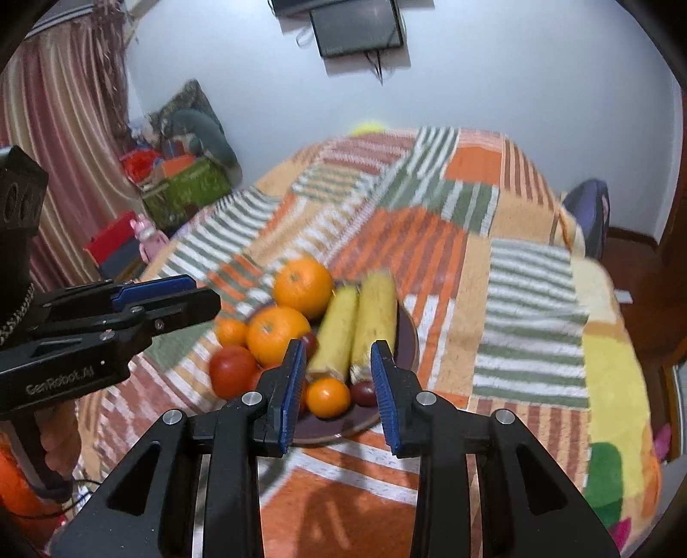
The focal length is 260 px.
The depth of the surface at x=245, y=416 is 6.8 cm.
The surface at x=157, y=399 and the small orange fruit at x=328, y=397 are 20.8 cm apart.
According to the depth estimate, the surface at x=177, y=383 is 25.0 cm from the camera.
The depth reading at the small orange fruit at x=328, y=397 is 18.5 cm.
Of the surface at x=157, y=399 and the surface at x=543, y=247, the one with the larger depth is the surface at x=543, y=247.
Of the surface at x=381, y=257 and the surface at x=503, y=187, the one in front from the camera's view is the surface at x=381, y=257.
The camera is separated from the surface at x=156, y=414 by 21.3 cm.
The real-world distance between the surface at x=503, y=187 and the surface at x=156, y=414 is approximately 62.5 cm.
